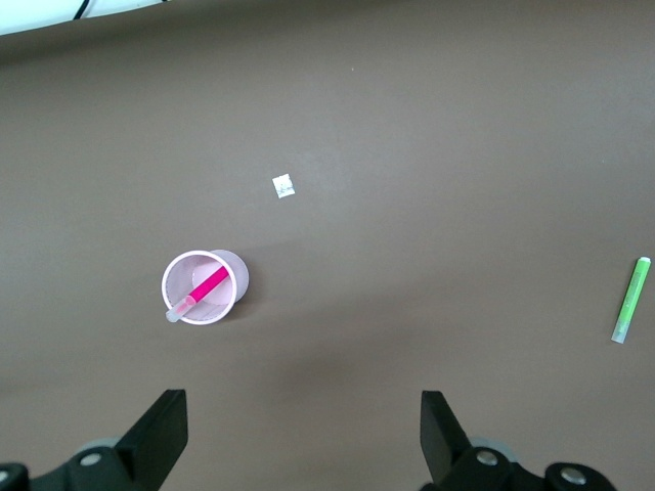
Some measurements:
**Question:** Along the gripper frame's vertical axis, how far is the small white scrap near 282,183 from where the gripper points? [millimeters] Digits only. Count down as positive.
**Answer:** -120

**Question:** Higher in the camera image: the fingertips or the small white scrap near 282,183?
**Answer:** the small white scrap near 282,183

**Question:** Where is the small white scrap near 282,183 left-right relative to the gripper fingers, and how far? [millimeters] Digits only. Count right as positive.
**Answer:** -58

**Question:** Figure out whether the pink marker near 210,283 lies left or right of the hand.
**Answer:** left

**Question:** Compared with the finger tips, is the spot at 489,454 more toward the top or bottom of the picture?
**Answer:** bottom

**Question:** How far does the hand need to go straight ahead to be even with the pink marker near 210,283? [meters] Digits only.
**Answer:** 0.343

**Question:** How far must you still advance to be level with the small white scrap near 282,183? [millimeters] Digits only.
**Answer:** 407

